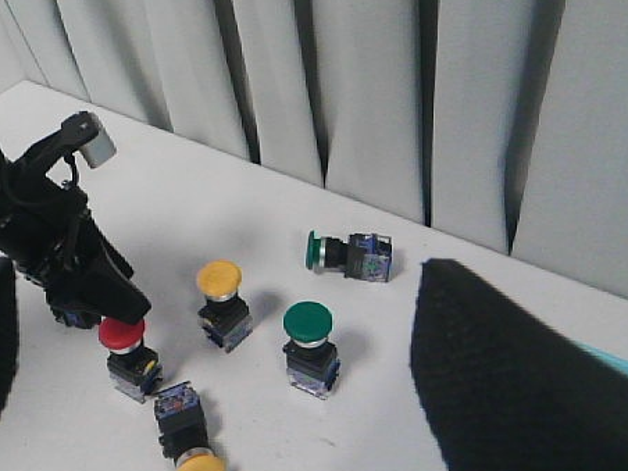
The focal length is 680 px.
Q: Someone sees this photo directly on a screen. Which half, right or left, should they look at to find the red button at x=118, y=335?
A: left
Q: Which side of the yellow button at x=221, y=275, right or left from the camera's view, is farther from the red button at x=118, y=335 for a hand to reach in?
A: right
